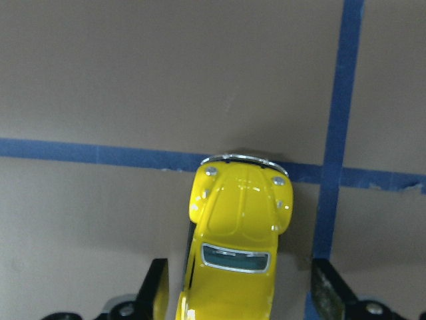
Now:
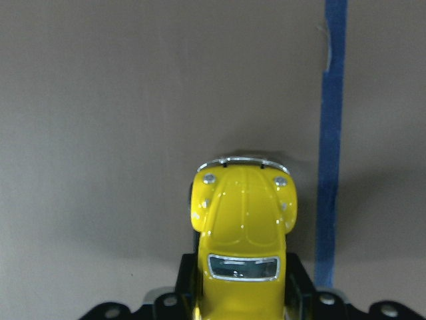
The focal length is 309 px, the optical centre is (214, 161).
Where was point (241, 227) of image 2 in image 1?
moved
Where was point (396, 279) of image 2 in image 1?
out of view
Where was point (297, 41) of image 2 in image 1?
[288, 265]
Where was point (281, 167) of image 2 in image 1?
moved
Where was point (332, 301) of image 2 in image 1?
on the gripper
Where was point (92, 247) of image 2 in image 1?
out of view
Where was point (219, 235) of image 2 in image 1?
moved
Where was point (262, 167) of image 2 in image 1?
moved
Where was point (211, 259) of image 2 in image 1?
moved
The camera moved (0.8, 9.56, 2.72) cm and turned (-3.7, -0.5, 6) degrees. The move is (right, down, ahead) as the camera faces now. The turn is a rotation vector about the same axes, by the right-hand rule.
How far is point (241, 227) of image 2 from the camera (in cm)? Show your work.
Match in image 1: it moved, so can't triangulate
Depth ~ 12.8 cm
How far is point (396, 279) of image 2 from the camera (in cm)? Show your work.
Match in image 1: out of view, so can't triangulate
Depth ~ 16.3 cm
